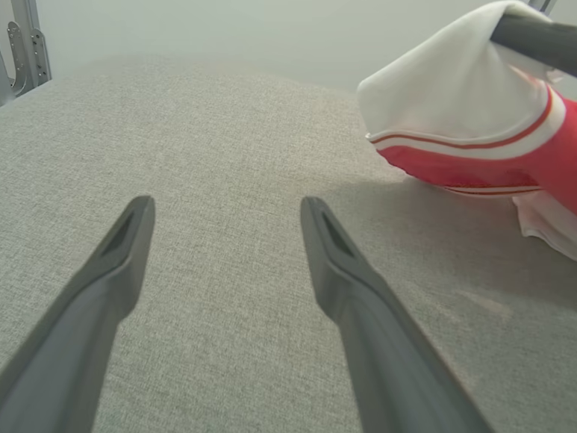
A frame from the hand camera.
<question>Judging from the image, how far is the point at (89, 337) from the point at (528, 78) (cm)? Tell me briefly.</question>
<answer>Straight line: 19.9 cm.</answer>
<question>Judging from the image, how far is the point at (70, 372) from the point at (514, 27) (cm)? Tell me briefly.</question>
<answer>Straight line: 19.1 cm.</answer>
<question>Judging from the image, how far is the point at (251, 222) from the point at (428, 76) (cm)? Tell me briefly.</question>
<answer>Straight line: 13.2 cm.</answer>
